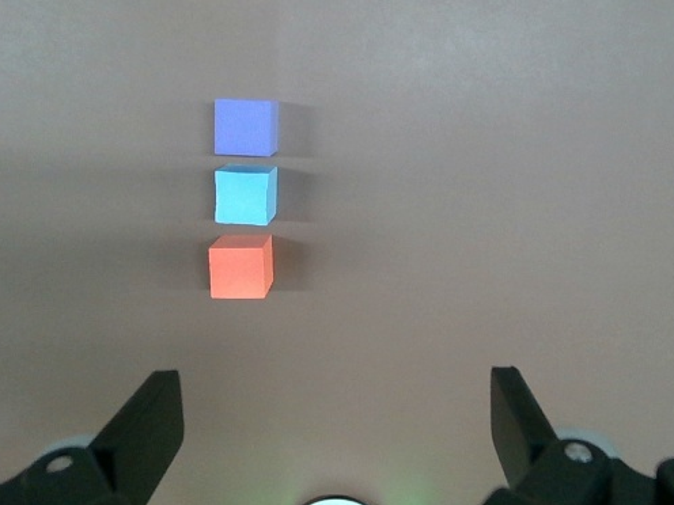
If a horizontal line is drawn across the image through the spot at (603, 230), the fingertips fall below it.
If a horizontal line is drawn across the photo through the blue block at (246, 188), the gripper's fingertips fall below it.
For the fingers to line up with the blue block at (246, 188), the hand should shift 12.4cm to the left.
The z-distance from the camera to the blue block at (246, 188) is 58.5cm.
